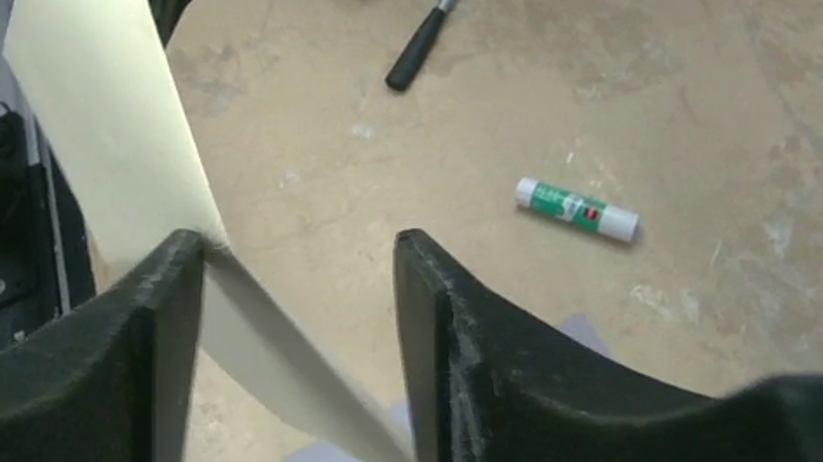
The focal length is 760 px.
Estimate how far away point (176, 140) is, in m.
0.145
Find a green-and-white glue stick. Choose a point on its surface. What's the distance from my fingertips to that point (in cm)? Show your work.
Where the fingertips would meet: pixel (297, 298), depth ≈ 14.8 cm
Green-and-white glue stick: pixel (593, 215), depth ≈ 50.2 cm
Ahead = object depth − fingertip depth = 50.2 − 14.8 = 35.4 cm
Right of the fingertips ≈ 19.2 cm
Down from the fingertips ≈ 0.8 cm
Straight-line distance = √(ahead² + right² + down²) = √(35.4² + 19.2² + 0.8²) = 40.3 cm
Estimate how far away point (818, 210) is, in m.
0.478
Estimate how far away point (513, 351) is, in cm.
8.9
